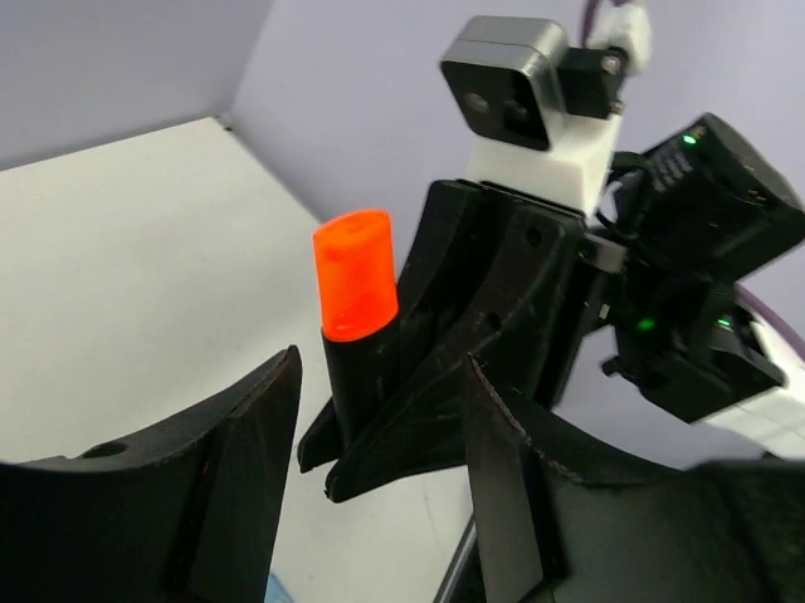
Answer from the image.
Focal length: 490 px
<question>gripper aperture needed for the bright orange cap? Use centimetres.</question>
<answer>2.3</answer>
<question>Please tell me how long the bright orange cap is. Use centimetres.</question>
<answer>3.7</answer>
